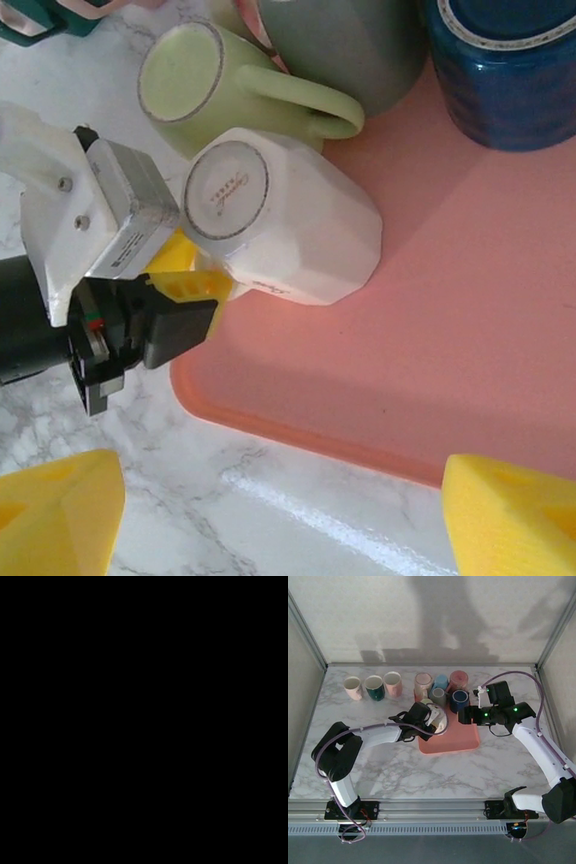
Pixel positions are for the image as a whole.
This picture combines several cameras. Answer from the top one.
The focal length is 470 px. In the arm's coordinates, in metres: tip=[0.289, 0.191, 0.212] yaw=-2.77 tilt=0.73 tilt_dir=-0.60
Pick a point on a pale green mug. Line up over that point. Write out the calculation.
Pale green mug: at (211, 88)
Going straight down, the gripper lands at: (441, 406)
Offset right in the image ≈ -0.086 m
Offset up in the image ≈ 0.157 m
Image right, in the arm's axes = (cos(yaw), sin(yaw)) = (cos(-2.77), sin(-2.77)) = (-0.932, -0.363)
Image up, in the arm's axes = (-sin(yaw), cos(yaw)) = (0.363, -0.932)
Move = offset right × image right + offset up × image up = -0.086 × (-0.932, -0.363) + 0.157 × (0.363, -0.932) = (0.137, -0.115) m
Goal = tip + move = (0.289, 0.191) + (0.137, -0.115) = (0.426, 0.076) m
Distance to move = √(0.137² + (-0.115)²) = 0.179 m
Already lined up (within 0.02 m)? 0.179 ≥ 0.02, so no
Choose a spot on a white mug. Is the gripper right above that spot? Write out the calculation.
White mug: at (293, 229)
Going straight down, the gripper lands at: (441, 406)
Offset right in the image ≈ -0.044 m
Offset up in the image ≈ 0.080 m
Image right, in the arm's axes = (cos(yaw), sin(yaw)) = (cos(-2.77), sin(-2.77)) = (-0.932, -0.363)
Image up, in the arm's axes = (-sin(yaw), cos(yaw)) = (0.363, -0.932)
Move = offset right × image right + offset up × image up = -0.044 × (-0.932, -0.363) + 0.080 × (0.363, -0.932) = (0.070, -0.059) m
Goal = tip + move = (0.289, 0.191) + (0.070, -0.059) = (0.359, 0.132) m
Distance to move = √(0.070² + (-0.059)²) = 0.092 m
Lined up (within 0.02 m)? 0.092 ≥ 0.02, so no
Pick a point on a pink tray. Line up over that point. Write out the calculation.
Pink tray: at (473, 349)
Going straight down, the gripper lands at: (441, 406)
Offset right in the image ≈ 0.018 m
Offset up in the image ≈ 0.032 m
Image right, in the arm's axes = (cos(yaw), sin(yaw)) = (cos(-2.77), sin(-2.77)) = (-0.932, -0.363)
Image up, in the arm's axes = (-sin(yaw), cos(yaw)) = (0.363, -0.932)
Move = offset right × image right + offset up × image up = 0.018 × (-0.932, -0.363) + 0.032 × (0.363, -0.932) = (-0.005, -0.036) m
Goal = tip + move = (0.289, 0.191) + (-0.005, -0.036) = (0.284, 0.155) m
Distance to move = √((-0.005)² + (-0.036)²) = 0.036 m
Already lined up (within 0.02 m)? 0.036 ≥ 0.02, so no
